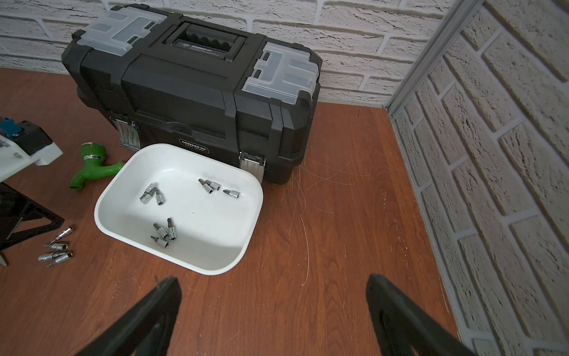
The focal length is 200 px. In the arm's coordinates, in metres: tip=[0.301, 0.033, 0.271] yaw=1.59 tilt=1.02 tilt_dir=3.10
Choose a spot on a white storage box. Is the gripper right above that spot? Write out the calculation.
White storage box: at (214, 220)
Going straight down, the gripper lands at: (260, 301)
Error right in the image ≈ -0.091 m
Error up in the image ≈ 0.119 m
Image right, in the arm's axes = (cos(yaw), sin(yaw)) = (cos(1.59), sin(1.59)) = (-0.019, 1.000)
Image up, in the arm's axes = (-sin(yaw), cos(yaw)) = (-1.000, -0.019)
Move = error right × image right + error up × image up = -0.091 × (-0.019, 1.000) + 0.119 × (-1.000, -0.019) = (-0.117, -0.093) m
New position = tip + move = (0.301, 0.033) + (-0.117, -0.093) = (0.184, -0.060) m
Distance to move = √((-0.117)² + (-0.093)²) = 0.149 m
Lined up (within 0.02 m)? 0.149 ≥ 0.02, so no
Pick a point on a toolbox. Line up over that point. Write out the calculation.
Toolbox: at (198, 85)
Going straight down, the gripper lands at: (260, 301)
Error right in the image ≈ -0.105 m
Error up in the image ≈ 0.246 m
Image right, in the arm's axes = (cos(yaw), sin(yaw)) = (cos(1.59), sin(1.59)) = (-0.019, 1.000)
Image up, in the arm's axes = (-sin(yaw), cos(yaw)) = (-1.000, -0.019)
Move = error right × image right + error up × image up = -0.105 × (-0.019, 1.000) + 0.246 × (-1.000, -0.019) = (-0.244, -0.110) m
New position = tip + move = (0.301, 0.033) + (-0.244, -0.110) = (0.057, -0.077) m
Distance to move = √((-0.244)² + (-0.110)²) = 0.268 m
Lined up before the move (within 0.02 m)? 0.268 ≥ 0.02, so no
